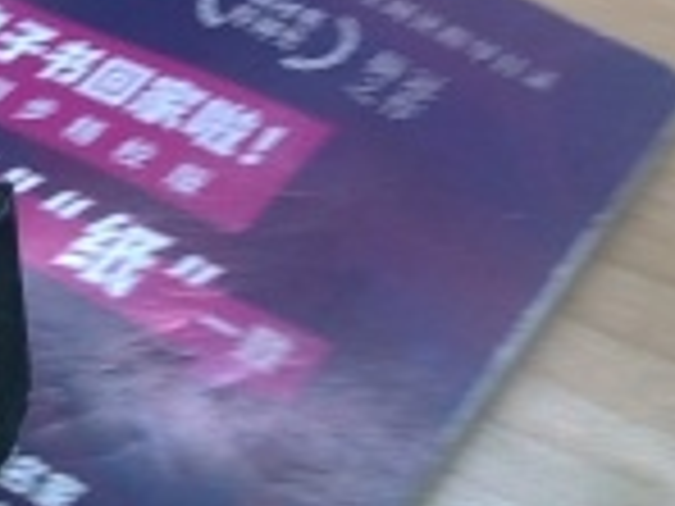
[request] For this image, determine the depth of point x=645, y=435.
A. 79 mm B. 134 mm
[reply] B
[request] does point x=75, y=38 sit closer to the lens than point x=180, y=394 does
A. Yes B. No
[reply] B
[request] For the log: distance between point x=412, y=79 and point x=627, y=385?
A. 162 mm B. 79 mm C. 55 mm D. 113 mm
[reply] C
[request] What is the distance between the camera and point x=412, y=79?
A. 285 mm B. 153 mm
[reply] B
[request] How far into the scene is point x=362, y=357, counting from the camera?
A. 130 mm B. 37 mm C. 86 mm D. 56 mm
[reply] A
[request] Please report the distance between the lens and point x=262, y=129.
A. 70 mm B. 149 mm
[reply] B
